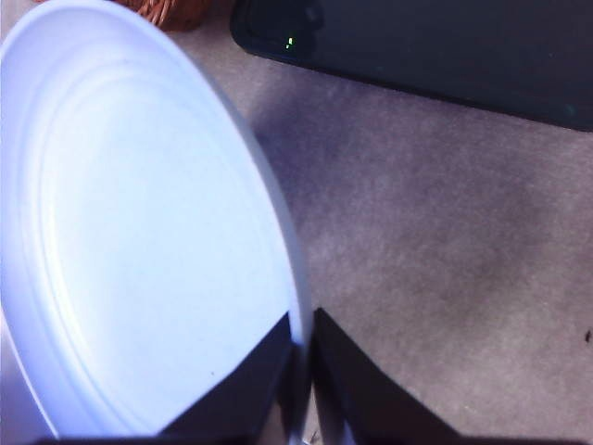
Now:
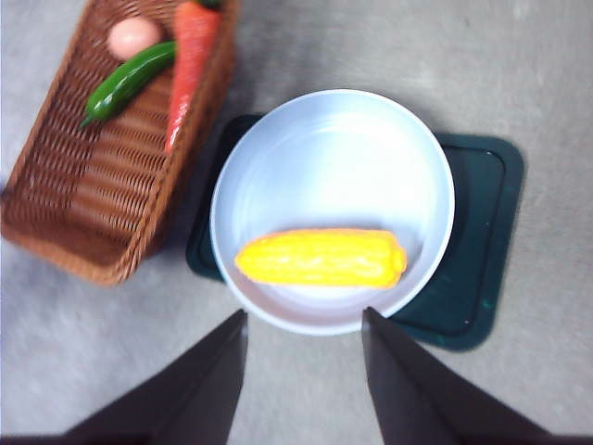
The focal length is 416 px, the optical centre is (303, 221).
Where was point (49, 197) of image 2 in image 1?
out of view
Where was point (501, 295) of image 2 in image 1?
out of view
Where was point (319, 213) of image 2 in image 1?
out of view
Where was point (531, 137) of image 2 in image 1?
out of view
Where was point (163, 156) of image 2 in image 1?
out of view
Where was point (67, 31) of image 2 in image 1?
out of view
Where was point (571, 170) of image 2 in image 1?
out of view
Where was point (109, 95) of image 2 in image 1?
out of view
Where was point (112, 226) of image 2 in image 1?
out of view
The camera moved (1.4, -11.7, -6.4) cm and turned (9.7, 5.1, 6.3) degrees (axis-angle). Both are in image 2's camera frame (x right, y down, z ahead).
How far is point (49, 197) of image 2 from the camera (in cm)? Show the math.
Match in image 1: out of view, so can't triangulate
Depth: about 43.8 cm
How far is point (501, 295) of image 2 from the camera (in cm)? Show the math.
Match in image 1: out of view, so can't triangulate
Depth: about 29.6 cm
